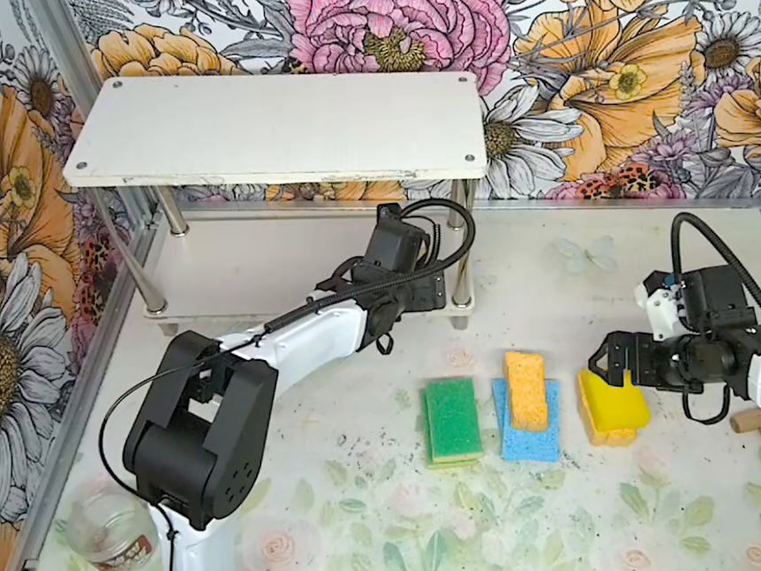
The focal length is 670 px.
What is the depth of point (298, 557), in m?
0.837
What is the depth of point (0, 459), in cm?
86.6
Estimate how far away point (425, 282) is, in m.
0.898
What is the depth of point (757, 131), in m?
1.177
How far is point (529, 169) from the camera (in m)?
1.234
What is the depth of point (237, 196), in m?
1.289
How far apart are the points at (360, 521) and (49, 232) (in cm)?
61.6
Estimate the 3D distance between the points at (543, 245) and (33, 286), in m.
0.802
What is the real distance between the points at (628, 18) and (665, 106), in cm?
18.0
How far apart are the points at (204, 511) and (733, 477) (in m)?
0.706
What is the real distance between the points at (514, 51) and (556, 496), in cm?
66.5
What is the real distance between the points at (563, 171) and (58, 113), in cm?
84.1
